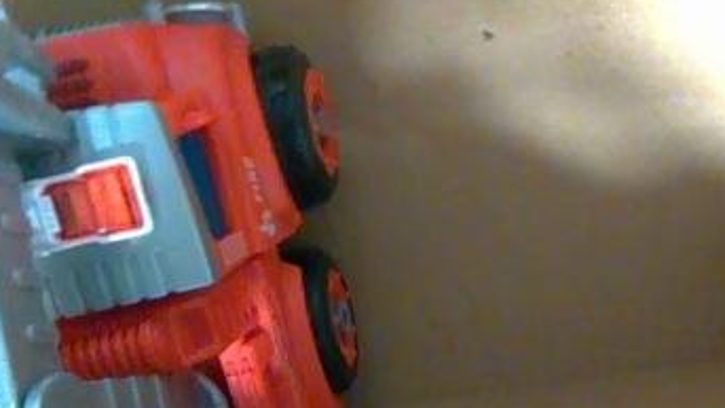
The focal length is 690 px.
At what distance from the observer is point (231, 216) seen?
0.12 meters

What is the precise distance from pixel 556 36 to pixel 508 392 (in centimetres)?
8.8

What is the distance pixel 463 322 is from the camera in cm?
17.0

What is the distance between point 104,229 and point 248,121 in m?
0.04

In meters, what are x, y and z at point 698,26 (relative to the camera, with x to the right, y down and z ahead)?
(0.080, -0.042, 0.160)

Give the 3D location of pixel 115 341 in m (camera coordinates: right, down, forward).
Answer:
(-0.039, 0.022, 0.110)

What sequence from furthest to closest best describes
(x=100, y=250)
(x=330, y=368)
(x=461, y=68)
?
(x=461, y=68), (x=330, y=368), (x=100, y=250)

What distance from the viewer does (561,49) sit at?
16.2 centimetres

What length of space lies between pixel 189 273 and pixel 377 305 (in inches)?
2.74

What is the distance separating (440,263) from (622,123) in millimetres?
55

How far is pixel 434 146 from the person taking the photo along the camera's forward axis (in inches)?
6.52

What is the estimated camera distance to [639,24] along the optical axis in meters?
0.16

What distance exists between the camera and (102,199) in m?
0.11

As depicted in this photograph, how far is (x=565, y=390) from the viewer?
16.5 cm

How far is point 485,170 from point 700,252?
0.191 feet

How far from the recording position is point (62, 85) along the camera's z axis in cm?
12.1

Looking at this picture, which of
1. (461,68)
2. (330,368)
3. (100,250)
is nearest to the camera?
(100,250)

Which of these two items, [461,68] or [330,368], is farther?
[461,68]

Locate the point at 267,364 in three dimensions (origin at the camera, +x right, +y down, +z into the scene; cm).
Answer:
(-1.7, 3.0, 12.7)

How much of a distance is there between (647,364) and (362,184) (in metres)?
0.09

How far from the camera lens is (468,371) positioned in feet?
0.56

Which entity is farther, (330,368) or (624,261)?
(624,261)

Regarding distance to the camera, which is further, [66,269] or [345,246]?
[345,246]
